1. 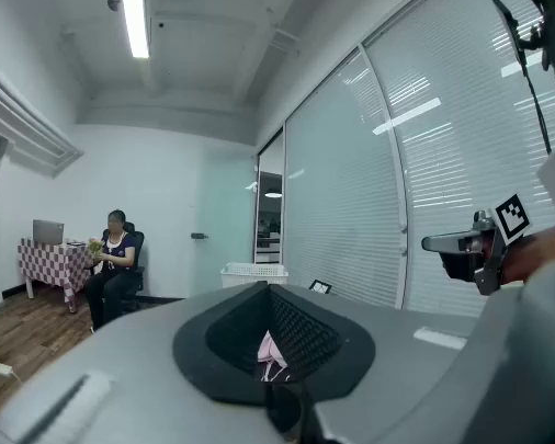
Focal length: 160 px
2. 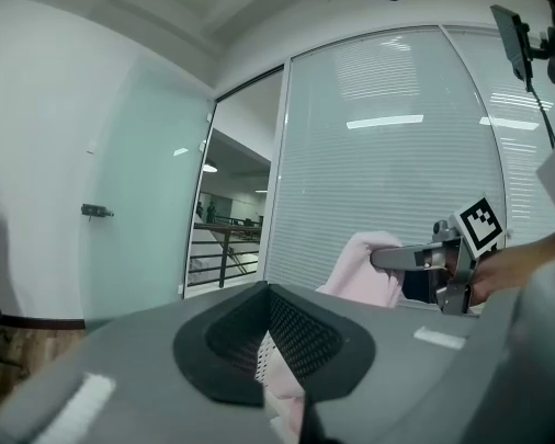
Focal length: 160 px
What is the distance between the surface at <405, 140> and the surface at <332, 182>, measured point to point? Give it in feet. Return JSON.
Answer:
{"answer_ft": 1.3}
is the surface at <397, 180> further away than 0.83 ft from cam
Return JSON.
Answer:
{"answer": true}
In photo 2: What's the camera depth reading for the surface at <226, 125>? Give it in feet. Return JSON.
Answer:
{"answer_ft": 6.3}
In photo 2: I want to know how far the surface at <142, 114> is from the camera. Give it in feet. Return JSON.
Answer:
{"answer_ft": 3.1}
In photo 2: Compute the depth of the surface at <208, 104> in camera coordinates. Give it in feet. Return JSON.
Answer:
{"answer_ft": 4.7}
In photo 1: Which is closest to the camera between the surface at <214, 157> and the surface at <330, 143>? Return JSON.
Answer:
{"answer": "surface at <330, 143>"}
